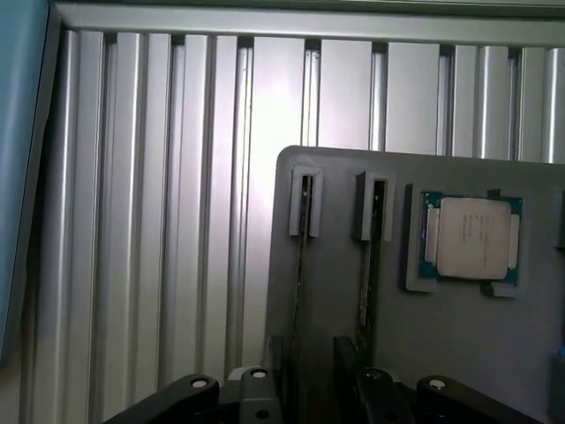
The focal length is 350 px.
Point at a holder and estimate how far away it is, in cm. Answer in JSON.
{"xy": [335, 291], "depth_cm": 19.3}
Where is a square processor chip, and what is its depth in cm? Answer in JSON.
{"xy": [471, 237], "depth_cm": 18.0}
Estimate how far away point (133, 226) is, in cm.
20.7
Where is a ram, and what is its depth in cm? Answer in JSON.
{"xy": [304, 265], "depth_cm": 19.3}
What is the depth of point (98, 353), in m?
0.206
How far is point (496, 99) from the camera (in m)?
0.204
